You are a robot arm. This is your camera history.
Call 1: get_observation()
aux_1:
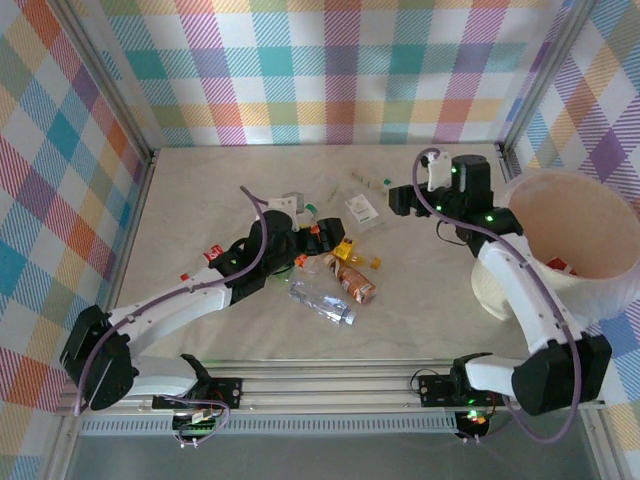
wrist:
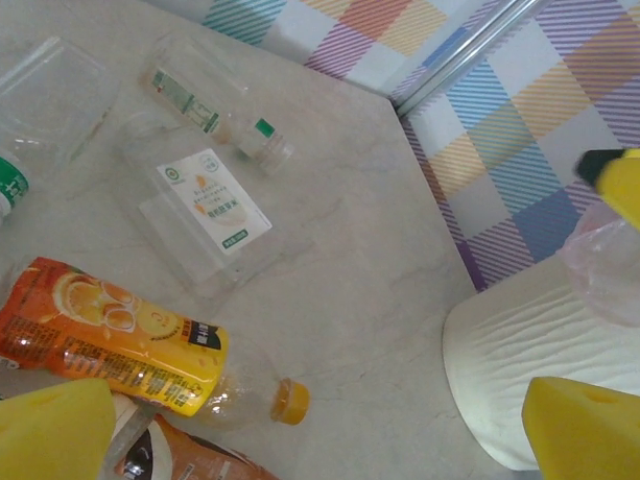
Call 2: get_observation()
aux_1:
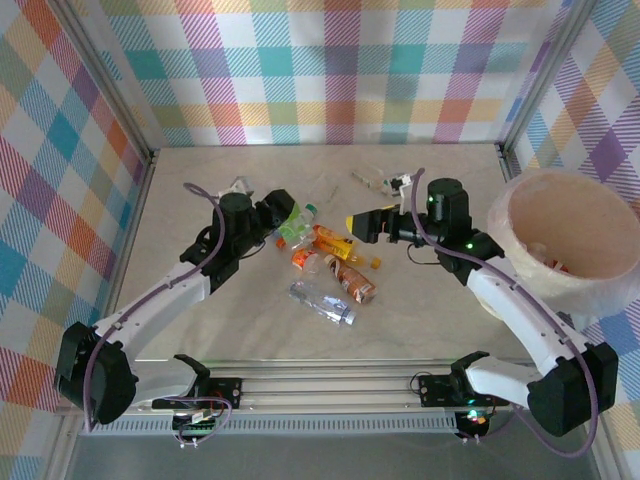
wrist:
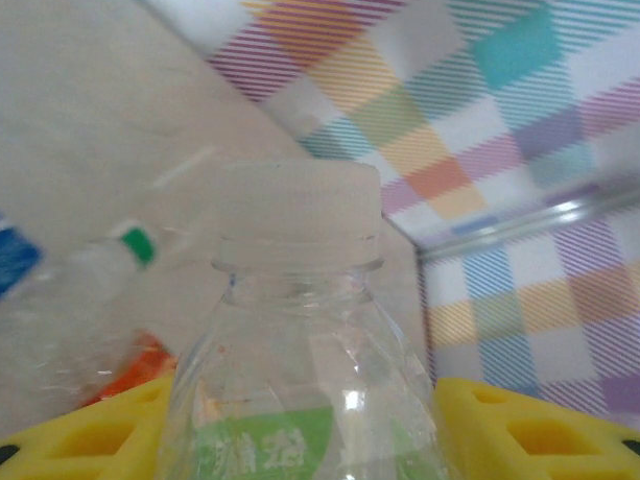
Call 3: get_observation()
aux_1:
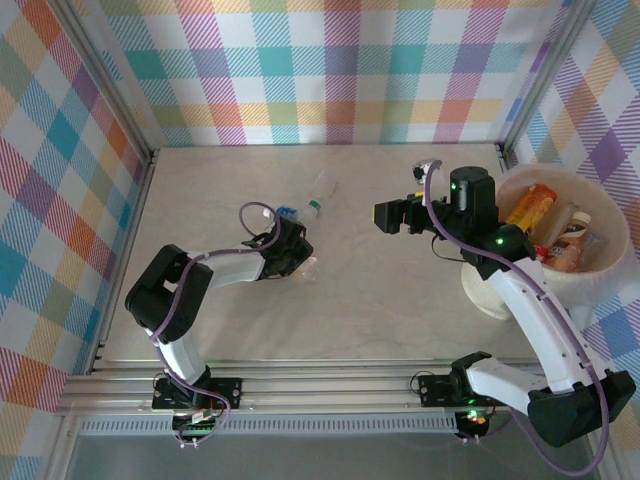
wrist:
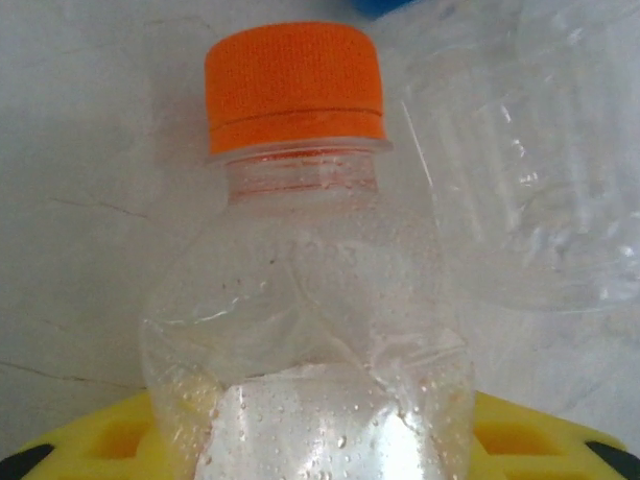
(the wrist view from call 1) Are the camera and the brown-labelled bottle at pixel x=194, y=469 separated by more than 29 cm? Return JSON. {"result": false}
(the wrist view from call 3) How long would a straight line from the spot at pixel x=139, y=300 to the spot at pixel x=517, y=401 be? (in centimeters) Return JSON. {"result_cm": 15.7}
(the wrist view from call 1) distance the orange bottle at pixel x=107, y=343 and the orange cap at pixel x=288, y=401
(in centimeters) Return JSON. {"result_cm": 13.1}
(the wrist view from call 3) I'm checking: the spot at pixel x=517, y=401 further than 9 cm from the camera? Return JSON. {"result": true}
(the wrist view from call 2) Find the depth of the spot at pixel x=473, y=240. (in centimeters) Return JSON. {"result_cm": 83.9}
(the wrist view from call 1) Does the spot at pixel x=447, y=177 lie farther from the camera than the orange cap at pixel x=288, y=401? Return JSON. {"result": true}
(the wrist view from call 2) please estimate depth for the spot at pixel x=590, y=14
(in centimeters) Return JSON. {"result_cm": 45.1}
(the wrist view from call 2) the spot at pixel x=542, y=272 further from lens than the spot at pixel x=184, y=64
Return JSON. {"result": true}
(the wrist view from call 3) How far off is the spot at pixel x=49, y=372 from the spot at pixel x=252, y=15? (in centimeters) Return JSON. {"result_cm": 8.4}
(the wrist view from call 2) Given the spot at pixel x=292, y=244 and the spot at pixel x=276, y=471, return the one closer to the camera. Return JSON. {"result": "spot at pixel x=276, y=471"}
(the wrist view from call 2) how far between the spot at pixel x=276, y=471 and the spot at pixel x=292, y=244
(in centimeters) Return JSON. {"result_cm": 4.1}
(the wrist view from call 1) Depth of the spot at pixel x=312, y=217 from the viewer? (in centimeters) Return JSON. {"result_cm": 47.5}
